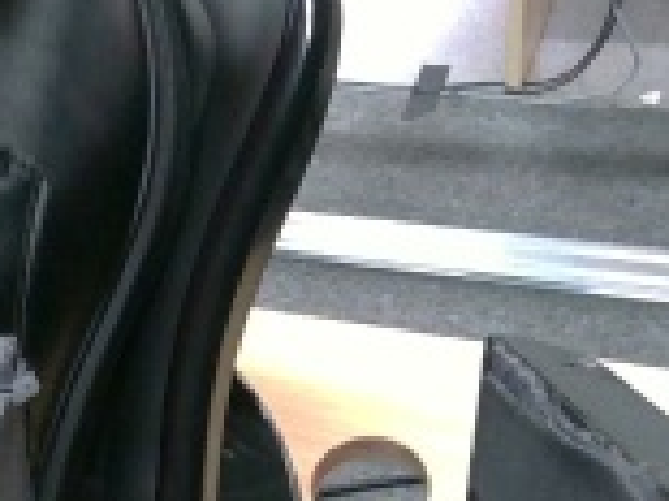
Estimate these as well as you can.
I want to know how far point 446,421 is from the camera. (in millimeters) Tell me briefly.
That's 416 millimetres.
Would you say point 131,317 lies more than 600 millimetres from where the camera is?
no
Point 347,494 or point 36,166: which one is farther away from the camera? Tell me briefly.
Point 347,494 is further away.
